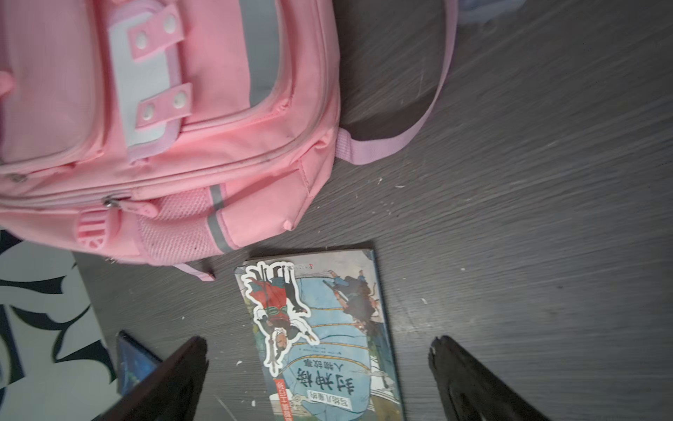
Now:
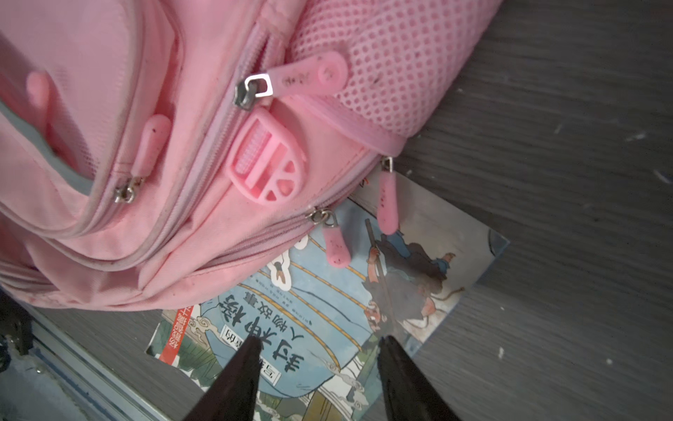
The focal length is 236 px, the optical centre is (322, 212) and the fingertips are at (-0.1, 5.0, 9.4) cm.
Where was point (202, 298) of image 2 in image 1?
[288, 383]
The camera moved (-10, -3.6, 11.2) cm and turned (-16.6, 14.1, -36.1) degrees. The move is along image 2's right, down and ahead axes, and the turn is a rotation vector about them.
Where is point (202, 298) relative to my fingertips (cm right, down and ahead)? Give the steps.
Same point in image 1: (288, 383)
Lens distortion: small, but non-square pixels can throw off triangulation
Depth ≈ 15.3 cm
Right of the camera ≈ -7.7 cm
Down from the camera ≈ 5.2 cm
From the fingertips = (right, down, depth) − fingertips = (-7.7, 5.2, 15.3) − (-0.1, 5.0, 9.4) = (-7.6, 0.2, 5.9) cm
Would closing now pinch that exact spot? no
